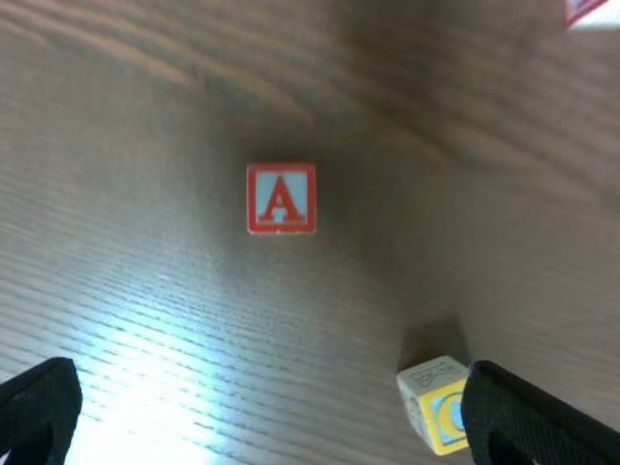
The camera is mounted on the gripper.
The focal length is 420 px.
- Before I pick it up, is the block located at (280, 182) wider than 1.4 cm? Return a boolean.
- true
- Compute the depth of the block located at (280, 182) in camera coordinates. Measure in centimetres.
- 18.3 cm
